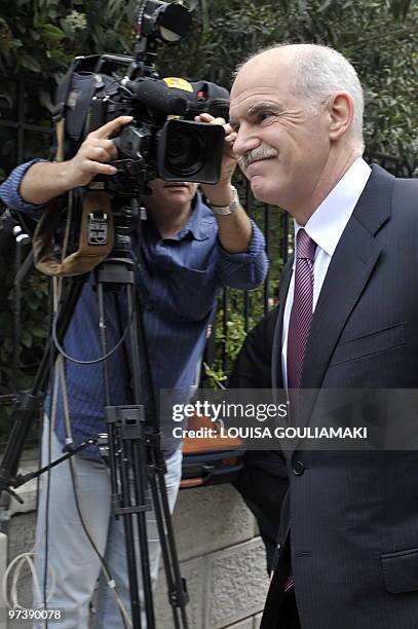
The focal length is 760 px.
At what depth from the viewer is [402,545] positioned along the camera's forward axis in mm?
1438

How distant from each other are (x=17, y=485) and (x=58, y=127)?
96 centimetres

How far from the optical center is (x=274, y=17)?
3355 mm

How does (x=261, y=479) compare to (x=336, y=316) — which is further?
(x=261, y=479)

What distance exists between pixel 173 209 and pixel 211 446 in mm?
992

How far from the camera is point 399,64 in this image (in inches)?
148

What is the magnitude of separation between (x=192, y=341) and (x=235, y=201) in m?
0.45

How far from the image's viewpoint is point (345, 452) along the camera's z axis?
148 cm

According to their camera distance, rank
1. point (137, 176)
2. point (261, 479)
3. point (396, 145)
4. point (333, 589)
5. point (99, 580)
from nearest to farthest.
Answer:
point (333, 589) → point (137, 176) → point (99, 580) → point (261, 479) → point (396, 145)

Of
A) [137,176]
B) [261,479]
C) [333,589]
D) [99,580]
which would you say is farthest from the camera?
[261,479]

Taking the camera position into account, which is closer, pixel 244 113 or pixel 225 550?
pixel 244 113

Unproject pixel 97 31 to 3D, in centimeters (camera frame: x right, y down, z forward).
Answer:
(-41, -104, 278)

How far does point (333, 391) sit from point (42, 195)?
0.95 meters

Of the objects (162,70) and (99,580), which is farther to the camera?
(162,70)

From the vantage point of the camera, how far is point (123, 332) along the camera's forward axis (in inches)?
79.6

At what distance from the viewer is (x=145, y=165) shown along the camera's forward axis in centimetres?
187

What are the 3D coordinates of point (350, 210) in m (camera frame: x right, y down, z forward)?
(0.30, -0.22, 1.59)

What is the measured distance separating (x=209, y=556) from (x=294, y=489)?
5.77 feet

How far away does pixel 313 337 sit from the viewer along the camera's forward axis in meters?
1.52

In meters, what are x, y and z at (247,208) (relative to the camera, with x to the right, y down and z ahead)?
(0.17, -0.47, 3.35)

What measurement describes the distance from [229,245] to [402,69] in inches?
87.3

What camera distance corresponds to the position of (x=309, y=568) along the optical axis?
1.52 m

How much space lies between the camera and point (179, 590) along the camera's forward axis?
213 centimetres
